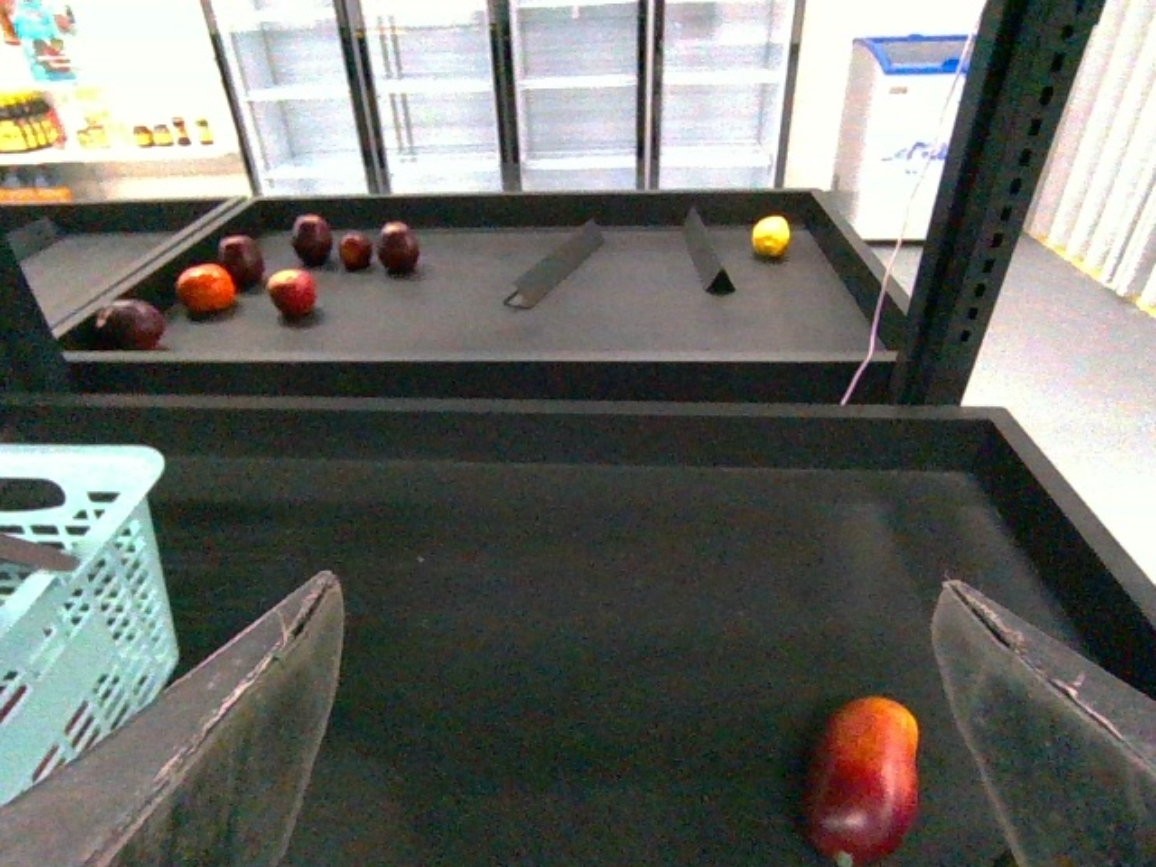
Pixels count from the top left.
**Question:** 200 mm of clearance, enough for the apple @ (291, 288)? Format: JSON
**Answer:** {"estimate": true}

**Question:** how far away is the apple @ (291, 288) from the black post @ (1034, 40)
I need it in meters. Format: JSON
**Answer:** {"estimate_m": 1.003}

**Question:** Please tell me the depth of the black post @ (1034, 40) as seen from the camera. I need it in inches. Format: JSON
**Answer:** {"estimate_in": 23.5}

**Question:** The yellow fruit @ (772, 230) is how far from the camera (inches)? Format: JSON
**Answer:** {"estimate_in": 51.8}

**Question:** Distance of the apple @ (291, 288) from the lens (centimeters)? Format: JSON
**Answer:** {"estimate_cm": 114.1}

